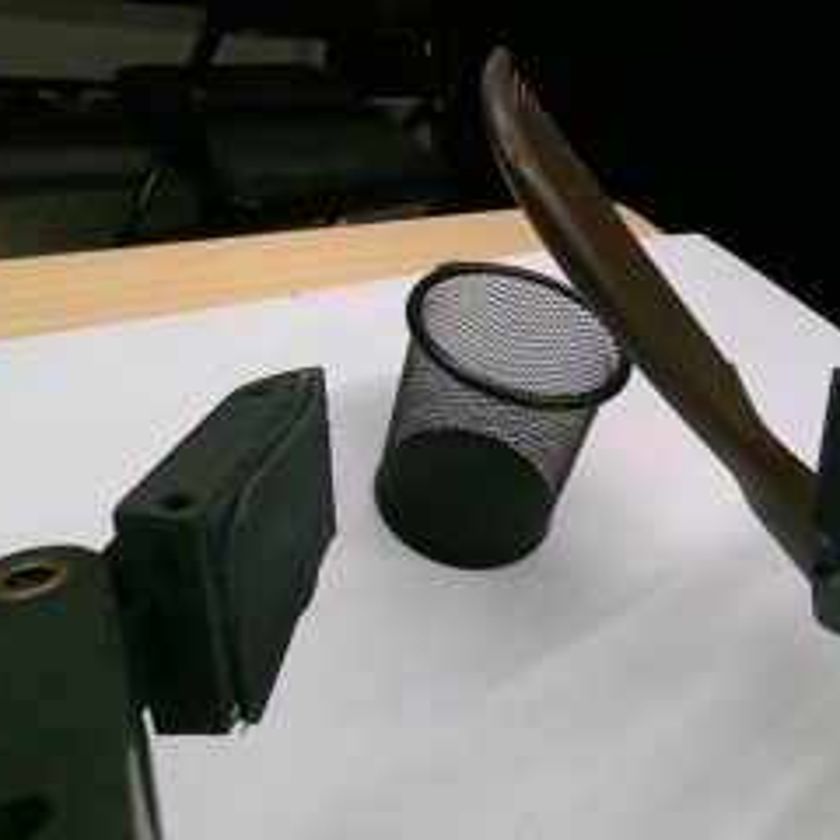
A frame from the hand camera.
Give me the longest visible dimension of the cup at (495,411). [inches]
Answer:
5.1 inches
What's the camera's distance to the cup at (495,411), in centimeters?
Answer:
27.0 centimeters
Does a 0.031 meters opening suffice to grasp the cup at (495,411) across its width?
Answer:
no
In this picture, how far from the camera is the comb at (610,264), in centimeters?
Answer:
14.3 centimeters
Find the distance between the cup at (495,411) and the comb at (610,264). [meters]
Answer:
0.133 meters
